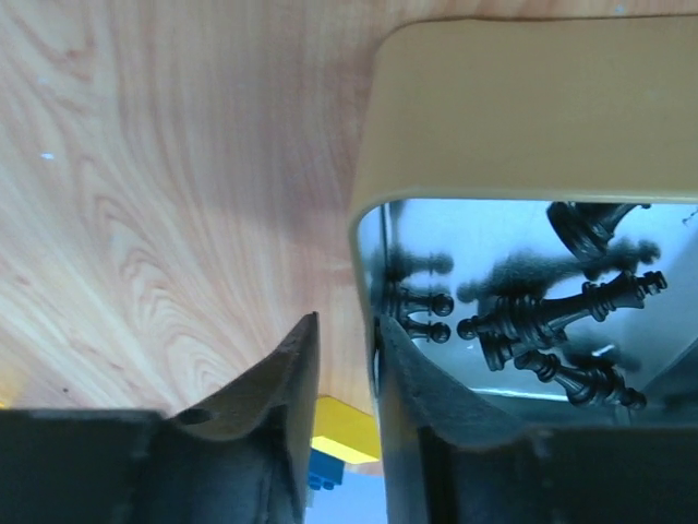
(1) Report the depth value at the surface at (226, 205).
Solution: I'd say 0.158 metres.
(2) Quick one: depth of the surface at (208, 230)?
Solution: Estimated at 0.170 metres.
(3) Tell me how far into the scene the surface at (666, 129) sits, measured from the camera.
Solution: Around 0.079 metres.
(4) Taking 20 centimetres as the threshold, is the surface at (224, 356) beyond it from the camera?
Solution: yes
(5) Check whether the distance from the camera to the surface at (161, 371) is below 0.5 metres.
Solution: yes
